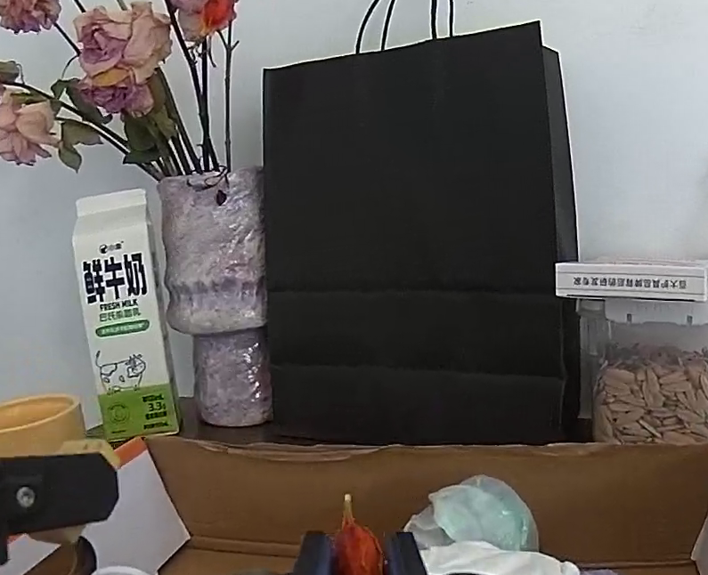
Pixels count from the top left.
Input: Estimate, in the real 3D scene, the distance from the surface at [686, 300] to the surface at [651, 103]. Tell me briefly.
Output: Around 235mm.
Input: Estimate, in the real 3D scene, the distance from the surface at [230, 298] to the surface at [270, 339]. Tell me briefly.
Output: Around 52mm.
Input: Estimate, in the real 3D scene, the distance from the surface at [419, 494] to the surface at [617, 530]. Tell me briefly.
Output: Around 106mm.
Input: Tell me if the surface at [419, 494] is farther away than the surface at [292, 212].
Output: Nope.
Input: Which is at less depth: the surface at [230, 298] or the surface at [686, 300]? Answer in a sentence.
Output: The surface at [686, 300] is nearer the lens.
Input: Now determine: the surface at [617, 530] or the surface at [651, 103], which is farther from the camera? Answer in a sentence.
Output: The surface at [651, 103] is the more distant one.
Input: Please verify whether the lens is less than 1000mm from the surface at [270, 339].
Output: Yep.
